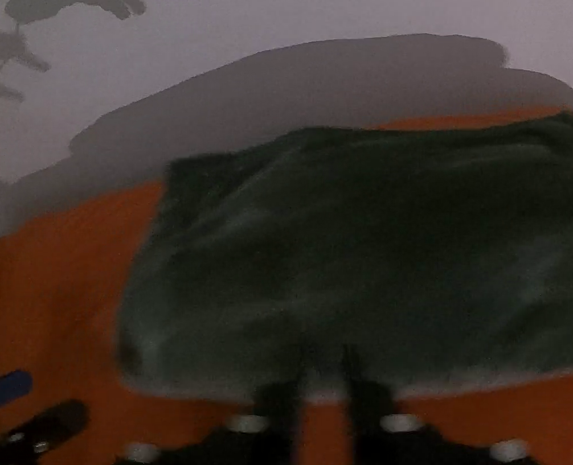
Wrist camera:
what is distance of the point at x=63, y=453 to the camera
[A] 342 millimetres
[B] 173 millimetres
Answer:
A
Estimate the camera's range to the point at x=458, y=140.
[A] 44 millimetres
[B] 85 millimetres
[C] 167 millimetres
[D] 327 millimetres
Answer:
D
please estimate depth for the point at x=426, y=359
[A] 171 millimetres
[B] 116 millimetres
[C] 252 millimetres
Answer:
C
